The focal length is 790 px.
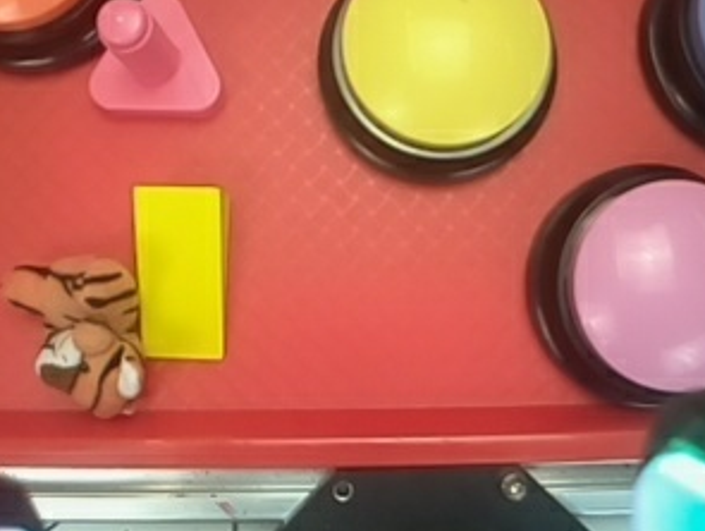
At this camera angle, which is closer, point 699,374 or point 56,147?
point 699,374

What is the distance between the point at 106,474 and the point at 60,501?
0.02 meters

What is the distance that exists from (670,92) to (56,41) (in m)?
0.23

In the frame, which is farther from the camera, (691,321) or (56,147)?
(56,147)

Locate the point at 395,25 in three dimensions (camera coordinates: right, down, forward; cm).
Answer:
(1.4, -8.1, 26.3)

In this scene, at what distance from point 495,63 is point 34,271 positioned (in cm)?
17.8

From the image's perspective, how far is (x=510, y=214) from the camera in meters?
0.30

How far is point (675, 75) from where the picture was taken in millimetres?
281

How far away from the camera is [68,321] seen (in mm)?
278

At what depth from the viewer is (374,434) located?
28.2cm

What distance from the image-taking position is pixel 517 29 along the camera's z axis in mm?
262

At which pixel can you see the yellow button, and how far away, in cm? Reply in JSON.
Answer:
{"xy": [443, 49], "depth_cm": 26.1}

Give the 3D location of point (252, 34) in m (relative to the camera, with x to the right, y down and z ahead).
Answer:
(-0.039, -0.089, 0.301)

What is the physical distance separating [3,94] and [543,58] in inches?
7.93

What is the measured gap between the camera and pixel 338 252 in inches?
11.72

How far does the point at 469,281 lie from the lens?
29.7 cm

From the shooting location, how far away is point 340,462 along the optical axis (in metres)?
0.28
